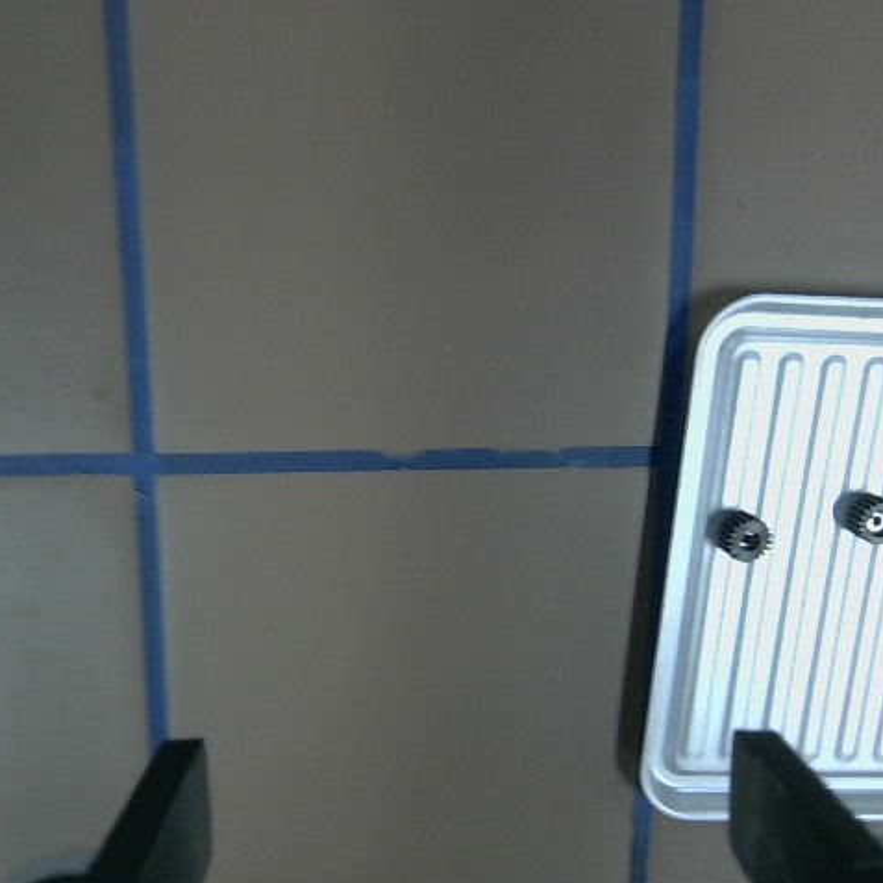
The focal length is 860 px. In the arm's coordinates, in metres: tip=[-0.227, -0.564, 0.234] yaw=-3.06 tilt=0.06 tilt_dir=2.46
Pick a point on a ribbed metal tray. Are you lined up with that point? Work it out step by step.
Ribbed metal tray: pixel (843, 643)
Going straight down, the gripper lands at: (403, 488)
Error right in the image ~ 0.215 m
Error up in the image ~ -0.085 m
Image right, in the arm's axes = (cos(yaw), sin(yaw)) = (cos(-3.06), sin(-3.06)) = (-0.997, -0.082)
Image up, in the arm's axes = (-sin(yaw), cos(yaw)) = (0.082, -0.997)
Move = error right * image right + error up * image up = 0.215 * (-0.997, -0.082) + (-0.085) * (0.082, -0.997) = (-0.221, 0.067) m
Target = tip + move = (-0.227, -0.564) + (-0.221, 0.067) = (-0.448, -0.497) m
Distance to move = sqrt((-0.221)**2 + 0.067**2) = 0.231 m
Lined up (within 0.02 m)? 0.231 >= 0.02, so no
